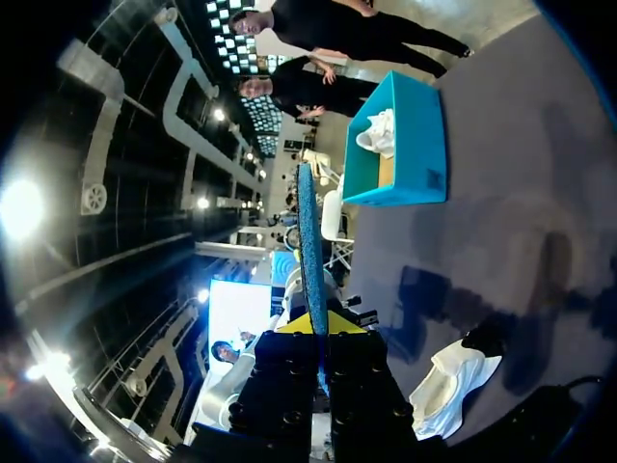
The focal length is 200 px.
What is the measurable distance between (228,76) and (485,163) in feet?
24.401

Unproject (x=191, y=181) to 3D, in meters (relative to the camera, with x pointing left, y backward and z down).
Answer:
(3.828, -4.897, -1.626)

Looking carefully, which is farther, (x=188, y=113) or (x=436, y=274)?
(x=188, y=113)

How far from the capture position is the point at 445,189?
14.65 inches

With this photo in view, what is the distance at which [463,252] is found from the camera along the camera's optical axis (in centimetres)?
32.1

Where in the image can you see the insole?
(308,242)

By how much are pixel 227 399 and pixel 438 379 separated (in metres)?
0.502

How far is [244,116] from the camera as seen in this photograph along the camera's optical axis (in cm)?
615.0

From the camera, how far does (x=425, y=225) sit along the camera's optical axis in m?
0.451

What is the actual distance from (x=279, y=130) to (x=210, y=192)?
128.40 inches

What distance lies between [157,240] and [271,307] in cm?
412.3

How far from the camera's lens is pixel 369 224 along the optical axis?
2.606ft

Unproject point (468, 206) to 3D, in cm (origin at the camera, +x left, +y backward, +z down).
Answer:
(-28.1, -31.4, -5.9)

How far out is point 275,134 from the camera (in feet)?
21.977

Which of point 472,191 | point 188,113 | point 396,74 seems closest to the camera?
point 472,191

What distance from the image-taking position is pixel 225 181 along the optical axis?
21.720ft

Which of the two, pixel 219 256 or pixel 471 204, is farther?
pixel 219 256

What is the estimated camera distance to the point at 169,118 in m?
3.229
